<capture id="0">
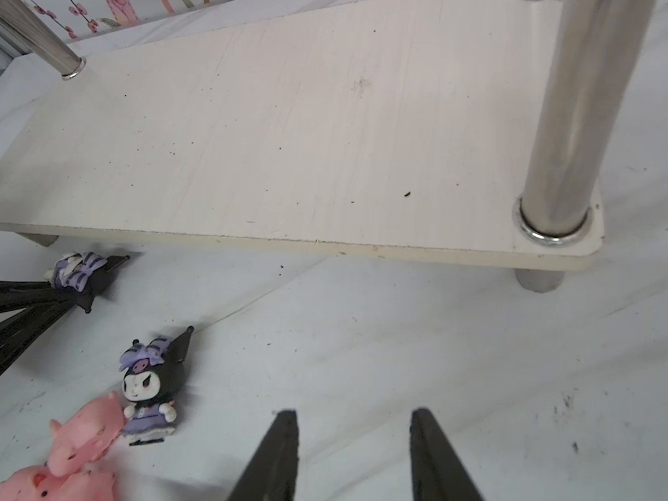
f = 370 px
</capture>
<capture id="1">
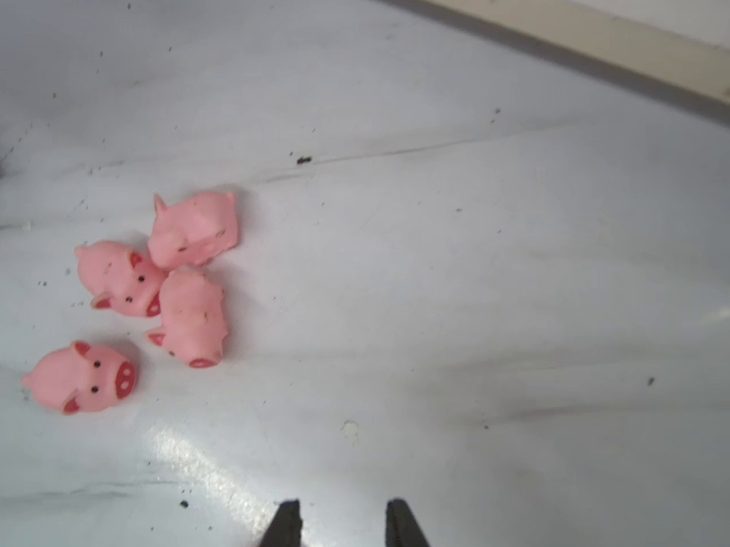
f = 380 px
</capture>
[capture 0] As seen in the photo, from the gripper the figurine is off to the left.
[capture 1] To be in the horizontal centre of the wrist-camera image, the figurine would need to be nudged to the right.
